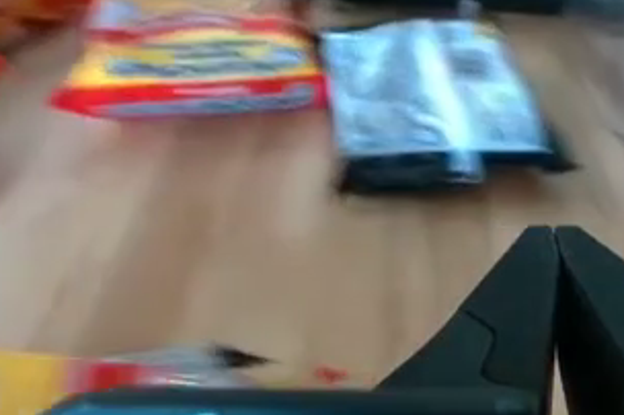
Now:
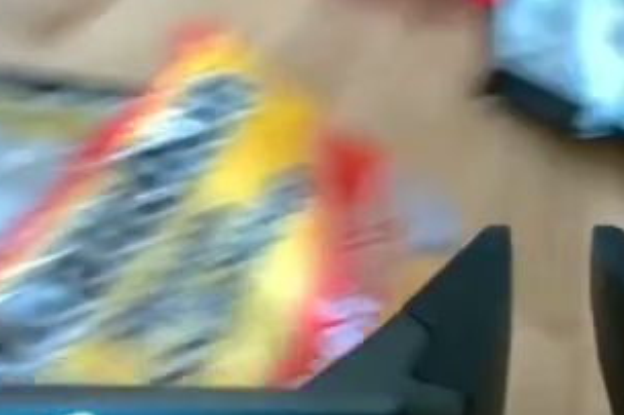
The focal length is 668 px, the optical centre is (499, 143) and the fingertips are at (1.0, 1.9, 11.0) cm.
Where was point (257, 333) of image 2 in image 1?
out of view
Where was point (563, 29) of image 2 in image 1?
[402, 90]
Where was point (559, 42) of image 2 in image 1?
[400, 104]
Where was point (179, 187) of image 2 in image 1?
out of view
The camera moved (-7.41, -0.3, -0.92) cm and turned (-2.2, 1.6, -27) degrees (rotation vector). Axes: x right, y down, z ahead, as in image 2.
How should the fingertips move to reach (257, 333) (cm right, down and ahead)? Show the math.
Same point in image 1: out of view, so can't triangulate
Depth ≈ 12.4 cm
Right of the camera = (x - centre x) × depth / focal length = (257 - 499) × 12.4 / 668 = -4.5 cm
Down from the camera = (y - centre y) × depth / focal length = (333 - 143) × 12.4 / 668 = 3.5 cm
Offset = (right, down, depth) - fingertips = (-4.5, 3.5, 12.4) - (1.0, 1.9, 11.0) = (-5.5, 1.6, 1.4) cm
If I closed now, would that point be between the fingertips? no
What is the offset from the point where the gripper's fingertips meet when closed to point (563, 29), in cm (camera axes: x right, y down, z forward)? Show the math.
Same point in image 1: (402, 90)
Lens distortion: small
Corrected for the turn = (402, 90) rotated by (2.2, -1.6, 27) degrees = (424, 22)
Parallax in x = 424 - 563 = -139 px
Pixels from centre = 424 - 499 = -75 px
Depth = (focal length × move right - pixels from centre × move ahead) / parallax = (668 × (-7.41) - (-75) × (-0.92)) / (-139) = (-4949.88 - 69) / (-139) = -5018.88 / (-139) = 36.1 cm
Right of the camera = (x - centre x) × depth / focal length = (563 - 499) × 36.1 / 668 = 3.5 cm
Down from the camera = (y - centre y) × depth / focal length = (29 - 143) × 36.1 / 668 = -6.2 cm
Offset = (right, down, depth) - fingertips = (3.5, -6.2, 36.1) - (1.0, 1.9, 11.0) = (2.5, -8.1, 25.1) cm
If I closed now, would that point be between the fingertips? no
